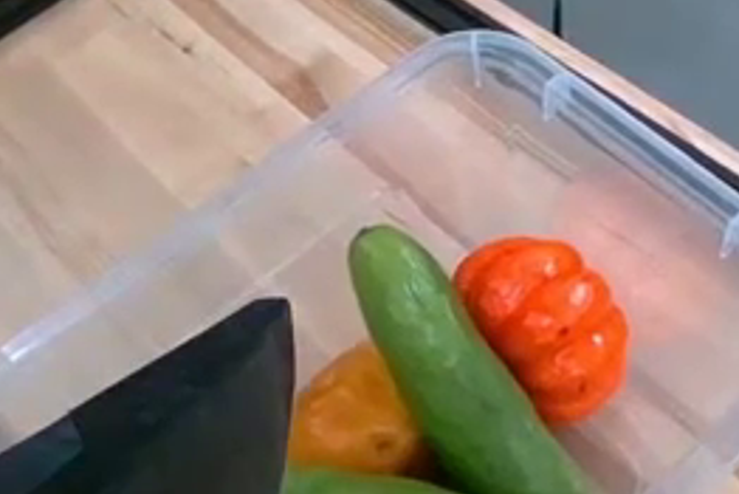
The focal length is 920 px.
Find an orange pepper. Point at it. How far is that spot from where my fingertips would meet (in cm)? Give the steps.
Where the fingertips would meet: at (554, 339), depth ≈ 10.9 cm
Orange pepper: at (548, 317), depth ≈ 36.7 cm
Forward = object depth - fingertip depth = 36.7 - 10.9 = 25.8 cm
Right of the fingertips ≈ 2.3 cm
Down from the fingertips ≈ 3.5 cm
Total distance = sqrt(forward^2 + right^2 + down^2) = sqrt(25.8^2 + 2.3^2 + 3.5^2) = 26.1 cm
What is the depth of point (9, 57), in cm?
61.1
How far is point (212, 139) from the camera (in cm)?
54.4
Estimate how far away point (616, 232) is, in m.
0.470
